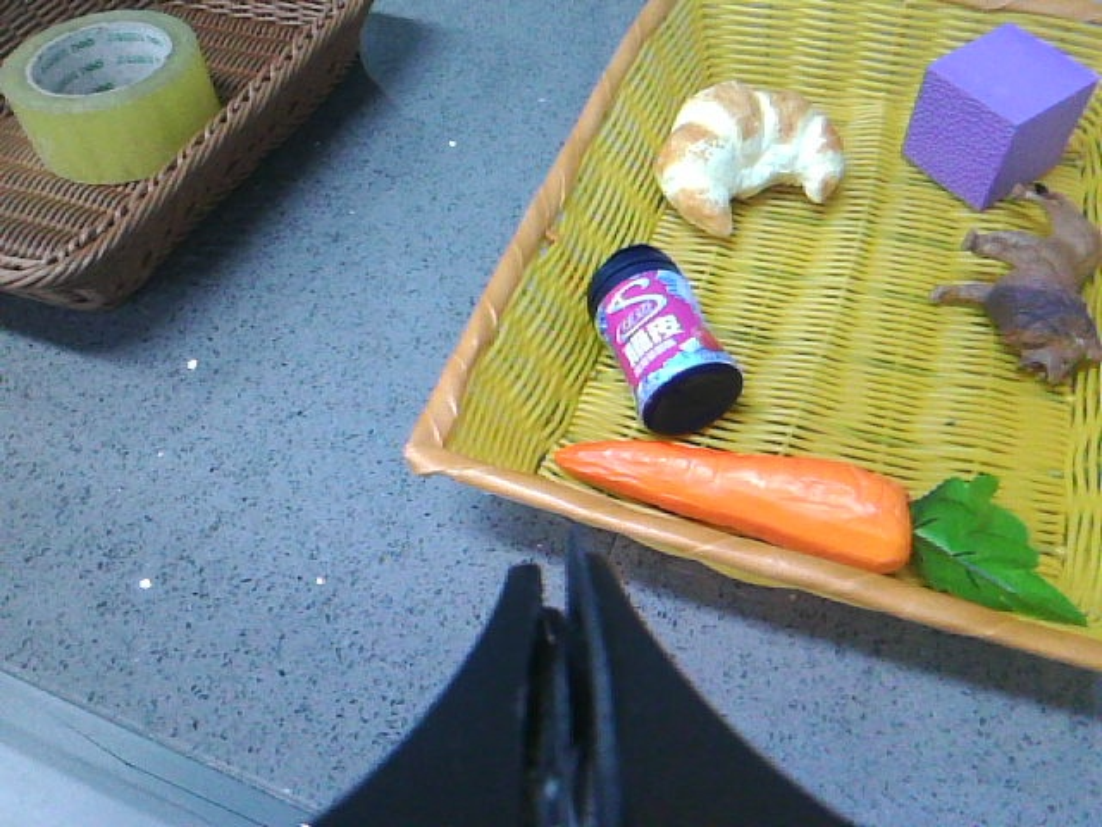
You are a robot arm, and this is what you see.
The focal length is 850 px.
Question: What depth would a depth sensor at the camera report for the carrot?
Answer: 328mm

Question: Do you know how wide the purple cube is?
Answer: 86mm

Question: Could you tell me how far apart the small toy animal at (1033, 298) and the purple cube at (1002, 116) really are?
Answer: 96mm

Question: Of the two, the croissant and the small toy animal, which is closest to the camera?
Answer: the small toy animal

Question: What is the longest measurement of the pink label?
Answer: 88mm

